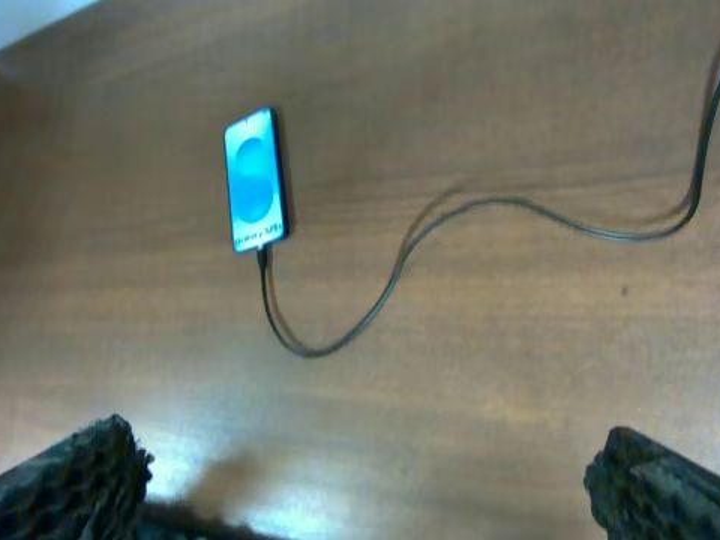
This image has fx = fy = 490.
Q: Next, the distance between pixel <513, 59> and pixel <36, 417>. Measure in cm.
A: 77.1 cm
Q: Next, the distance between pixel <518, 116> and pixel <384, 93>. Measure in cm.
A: 14.3 cm
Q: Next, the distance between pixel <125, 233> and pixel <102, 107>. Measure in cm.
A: 22.4 cm
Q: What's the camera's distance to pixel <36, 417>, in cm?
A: 70.1 cm
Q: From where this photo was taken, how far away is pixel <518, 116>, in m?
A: 0.428 m
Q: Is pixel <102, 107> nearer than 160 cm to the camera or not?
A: Yes
